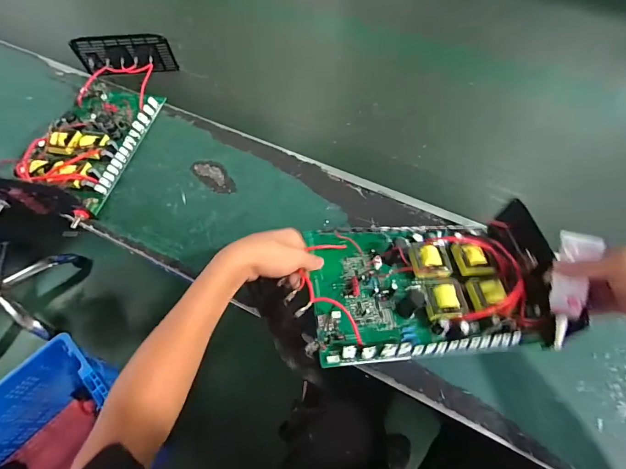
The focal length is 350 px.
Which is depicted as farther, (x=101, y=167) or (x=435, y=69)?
(x=435, y=69)

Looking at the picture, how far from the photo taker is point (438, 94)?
2.451 feet

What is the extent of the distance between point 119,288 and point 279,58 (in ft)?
3.568

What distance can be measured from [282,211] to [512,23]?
49.1cm

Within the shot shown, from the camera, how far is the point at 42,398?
102.6cm

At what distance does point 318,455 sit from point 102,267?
1180 mm

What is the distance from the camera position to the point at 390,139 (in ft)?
2.885

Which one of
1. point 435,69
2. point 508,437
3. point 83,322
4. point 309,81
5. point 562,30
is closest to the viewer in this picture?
point 508,437

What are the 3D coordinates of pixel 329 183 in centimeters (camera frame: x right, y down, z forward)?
(2.9, -9.0, 62.0)

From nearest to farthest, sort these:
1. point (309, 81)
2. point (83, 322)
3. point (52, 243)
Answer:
point (309, 81) → point (83, 322) → point (52, 243)

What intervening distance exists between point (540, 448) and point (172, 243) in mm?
576

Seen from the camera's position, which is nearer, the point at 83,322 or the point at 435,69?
the point at 435,69

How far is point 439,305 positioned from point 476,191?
0.253 m

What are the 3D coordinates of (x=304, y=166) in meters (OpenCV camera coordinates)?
(-0.015, -0.124, 0.637)

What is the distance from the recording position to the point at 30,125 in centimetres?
75.1

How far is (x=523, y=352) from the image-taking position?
45.4cm

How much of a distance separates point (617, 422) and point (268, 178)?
582 millimetres

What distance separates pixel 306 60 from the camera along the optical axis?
38.17 inches

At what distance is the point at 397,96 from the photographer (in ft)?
2.742

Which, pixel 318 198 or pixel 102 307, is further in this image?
pixel 102 307

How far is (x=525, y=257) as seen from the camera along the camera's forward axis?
451mm

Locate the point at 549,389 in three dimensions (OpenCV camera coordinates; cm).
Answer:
(29.5, 19.3, 43.6)

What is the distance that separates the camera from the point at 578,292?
381 millimetres
